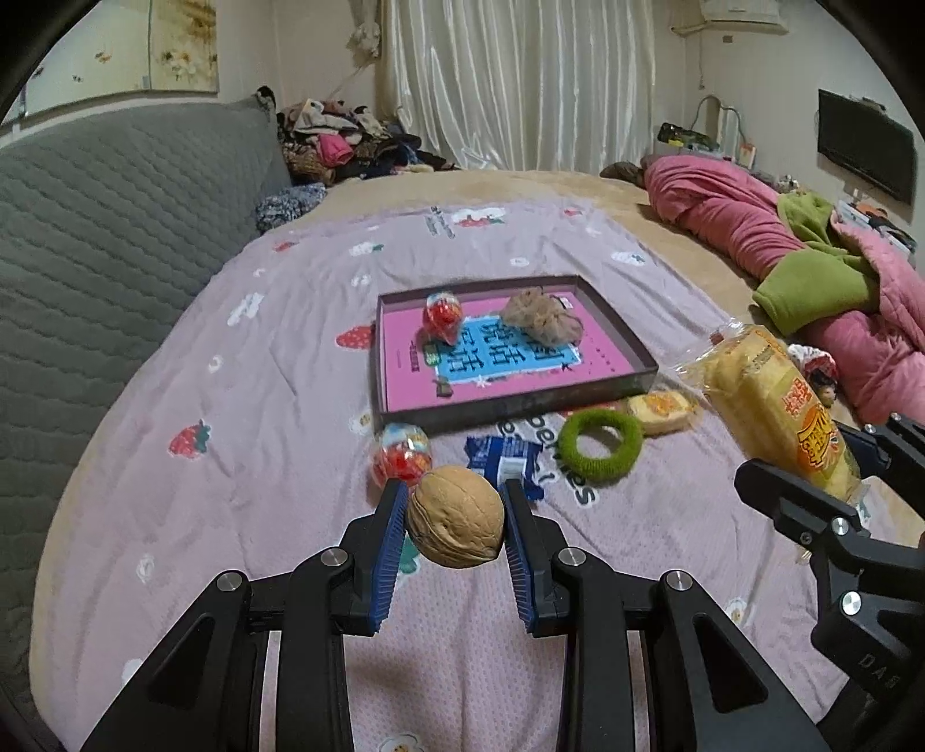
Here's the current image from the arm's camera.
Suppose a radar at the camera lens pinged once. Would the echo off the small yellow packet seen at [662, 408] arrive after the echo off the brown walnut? yes
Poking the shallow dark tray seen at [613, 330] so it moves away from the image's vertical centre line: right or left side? left
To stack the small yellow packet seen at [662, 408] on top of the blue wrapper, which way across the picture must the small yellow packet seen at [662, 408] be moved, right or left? left
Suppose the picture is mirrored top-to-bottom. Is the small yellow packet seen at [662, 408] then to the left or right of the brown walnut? right
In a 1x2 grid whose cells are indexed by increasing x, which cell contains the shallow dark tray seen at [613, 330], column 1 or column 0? column 1
